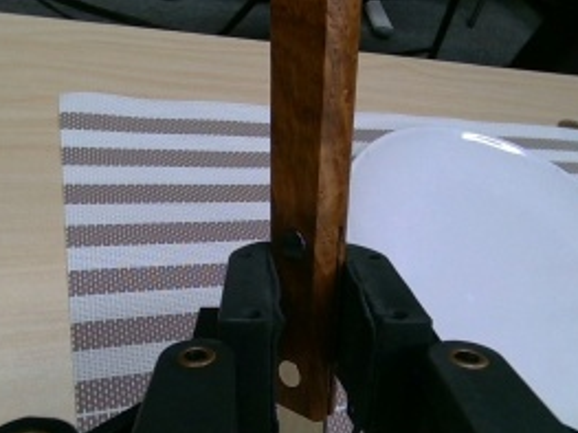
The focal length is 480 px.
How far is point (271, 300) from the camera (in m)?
0.083
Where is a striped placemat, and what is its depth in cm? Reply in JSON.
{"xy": [163, 159], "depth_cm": 23.5}
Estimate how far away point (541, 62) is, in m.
1.379
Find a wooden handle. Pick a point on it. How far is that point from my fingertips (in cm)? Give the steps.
Where the fingertips would meet: at (306, 293), depth: about 11.4 cm
Wooden handle: at (302, 47), depth: about 8.3 cm
Ahead = object depth - fingertip depth = 8.3 - 11.4 = -3.1 cm
Right of the fingertips: about -0.3 cm
Down from the fingertips: about -4.5 cm
Distance = sqrt(ahead^2 + right^2 + down^2) = sqrt((-3.1)^2 + (-0.3)^2 + (-4.5)^2) = 5.5 cm
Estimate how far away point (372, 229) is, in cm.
23.4
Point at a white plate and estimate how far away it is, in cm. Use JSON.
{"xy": [539, 282], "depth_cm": 25.1}
